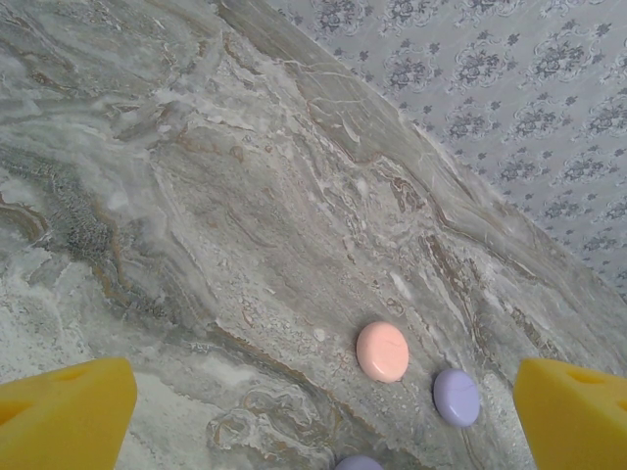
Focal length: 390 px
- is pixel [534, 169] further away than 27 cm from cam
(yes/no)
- Yes
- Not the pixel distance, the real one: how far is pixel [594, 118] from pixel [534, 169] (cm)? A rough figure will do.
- ~10 cm
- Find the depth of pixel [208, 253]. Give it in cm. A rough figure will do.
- Somewhere near 28 cm.
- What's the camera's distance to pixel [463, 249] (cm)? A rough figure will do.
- Roughly 47 cm.
